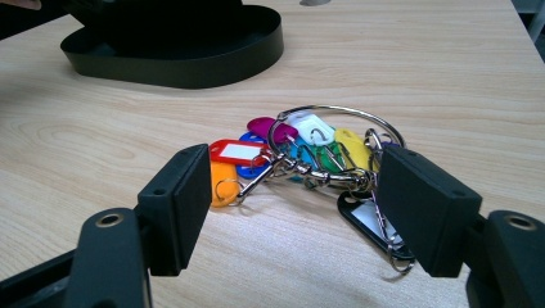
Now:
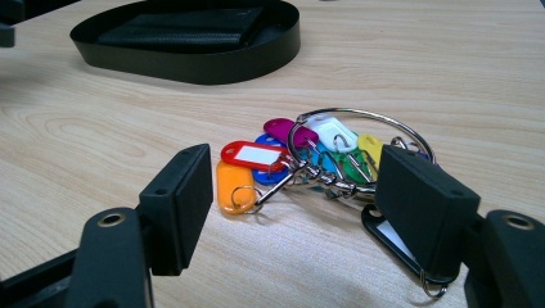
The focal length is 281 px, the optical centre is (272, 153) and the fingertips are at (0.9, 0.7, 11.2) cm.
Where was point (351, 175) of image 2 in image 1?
[327, 165]
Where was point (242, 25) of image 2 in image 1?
[226, 30]
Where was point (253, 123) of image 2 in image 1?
[237, 123]
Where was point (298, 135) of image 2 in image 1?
[278, 132]
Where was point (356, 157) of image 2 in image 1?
[333, 149]
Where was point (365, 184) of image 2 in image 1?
[339, 172]
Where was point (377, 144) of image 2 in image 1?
[353, 137]
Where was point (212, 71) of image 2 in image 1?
[199, 75]
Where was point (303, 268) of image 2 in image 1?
[283, 253]
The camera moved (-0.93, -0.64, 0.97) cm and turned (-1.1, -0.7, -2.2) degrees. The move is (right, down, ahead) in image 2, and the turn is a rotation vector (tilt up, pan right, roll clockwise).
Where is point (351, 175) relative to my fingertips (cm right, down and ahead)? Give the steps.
Match in image 1: (327, 165)
Lens distortion: small
With the camera's turn undone = (327, 165) rotated by (1.1, 0.7, 2.2) degrees = (330, 162)
Shift in x = 330 - 351 = -21 px
Pixels from centre = 330 - 272 = 58 px
Depth = (focal length * move right - pixels from centre * move ahead) / shift = (281 * (-0.93) - 58 * 0.97) / (-21) = (-261.33 - 56.26) / (-21) = -317.59 / (-21) = 15.1 cm
Right of the camera = (x - centre x) * depth / focal length = (351 - 272) * 15.1 / 281 = 4.2 cm
Down from the camera = (y - centre y) * depth / focal length = (175 - 153) * 15.1 / 281 = 1.2 cm
From the fingertips = (right, down, depth) - fingertips = (4.2, 1.2, 15.1) - (0.9, 0.7, 11.2) = (3.3, 0.5, 3.9) cm
Between the fingers? no
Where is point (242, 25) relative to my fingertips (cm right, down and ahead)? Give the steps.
Match in image 1: (226, 30)
Lens distortion: small
With the camera's turn undone = (226, 30) rotated by (1.1, 0.7, 2.2) degrees = (234, 22)
Shift in x = 234 - 242 = -8 px, too small to triangulate
Depth by eye ~ 30.5 cm
Right of the camera ~ -3.3 cm
Down from the camera ~ -14.1 cm
From the fingertips = (right, down, depth) - fingertips = (-3.3, -14.1, 30.5) - (0.9, 0.7, 11.2) = (-4.2, -14.8, 19.3) cm
Between the fingers? no
